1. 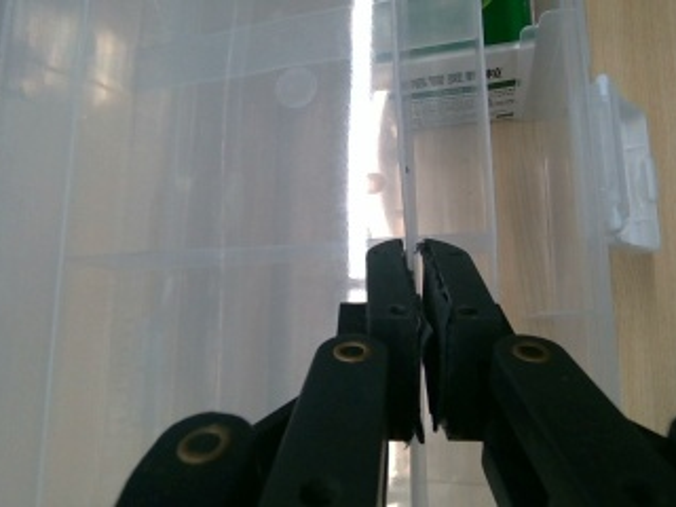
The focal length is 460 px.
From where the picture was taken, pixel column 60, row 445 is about 22 centimetres away.
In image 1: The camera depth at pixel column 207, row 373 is 21 centimetres.
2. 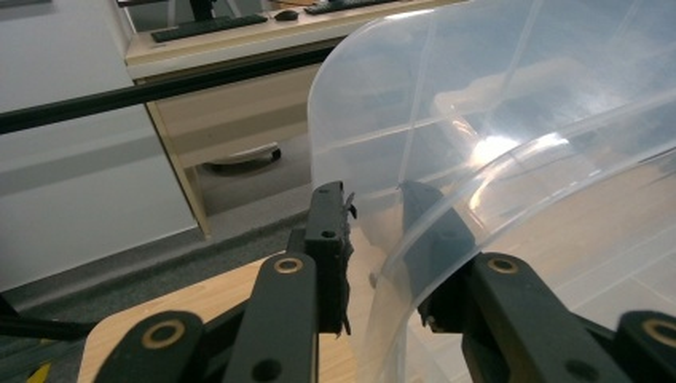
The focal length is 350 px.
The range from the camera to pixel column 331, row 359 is 33 centimetres.
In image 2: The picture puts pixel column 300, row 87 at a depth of 133 centimetres.
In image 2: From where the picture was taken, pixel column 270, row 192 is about 166 centimetres away.
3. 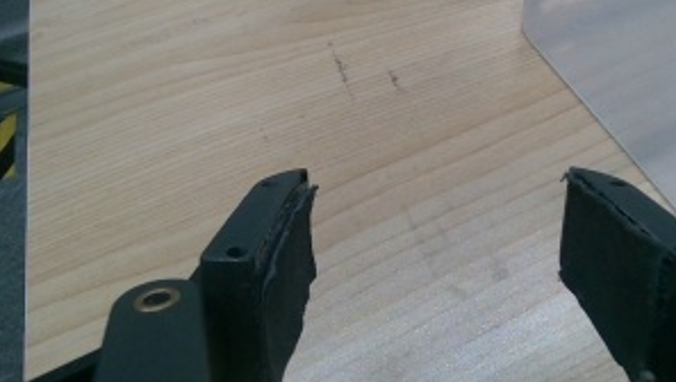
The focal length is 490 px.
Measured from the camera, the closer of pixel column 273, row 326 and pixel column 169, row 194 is pixel column 273, row 326.
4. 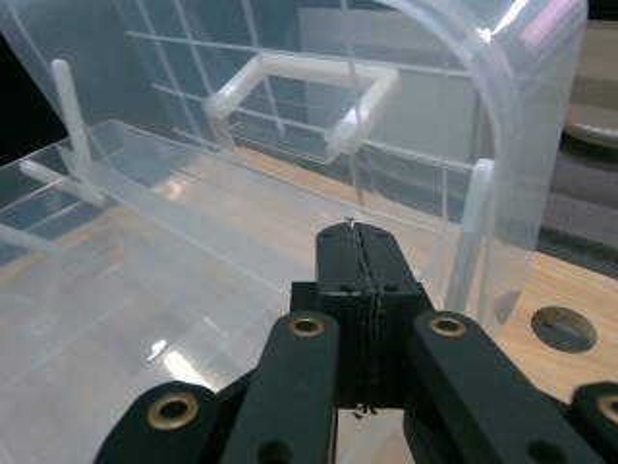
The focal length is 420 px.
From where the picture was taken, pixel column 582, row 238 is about 124 centimetres away.
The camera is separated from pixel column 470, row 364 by 6 centimetres.
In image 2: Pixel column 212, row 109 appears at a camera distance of 123 centimetres.
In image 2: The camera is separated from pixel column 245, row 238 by 141 centimetres.
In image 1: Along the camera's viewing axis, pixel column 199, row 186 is 22 centimetres out.
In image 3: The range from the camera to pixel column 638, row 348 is 7 centimetres.
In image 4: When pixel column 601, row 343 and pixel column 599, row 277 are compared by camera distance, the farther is pixel column 599, row 277.
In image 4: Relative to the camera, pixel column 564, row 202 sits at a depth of 139 centimetres.
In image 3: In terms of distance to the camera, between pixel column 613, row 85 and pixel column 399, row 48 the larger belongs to pixel column 399, row 48.
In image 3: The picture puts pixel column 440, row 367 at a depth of 16 centimetres.
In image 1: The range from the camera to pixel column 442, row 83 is 24 centimetres.
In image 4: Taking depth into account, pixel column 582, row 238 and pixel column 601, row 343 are 109 centimetres apart.
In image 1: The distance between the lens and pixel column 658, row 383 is 23 centimetres.
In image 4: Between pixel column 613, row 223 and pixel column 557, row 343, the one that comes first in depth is pixel column 557, row 343.
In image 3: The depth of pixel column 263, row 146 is 22 centimetres.
